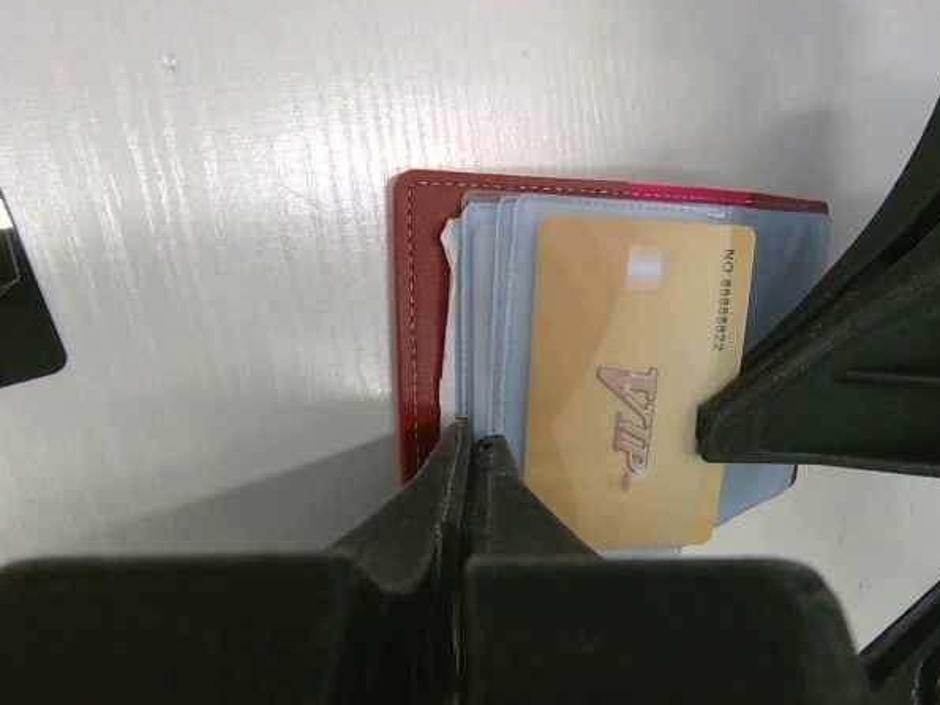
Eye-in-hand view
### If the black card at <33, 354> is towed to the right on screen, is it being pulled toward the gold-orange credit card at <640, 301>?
Yes.

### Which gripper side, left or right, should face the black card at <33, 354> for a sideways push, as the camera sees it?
Left.

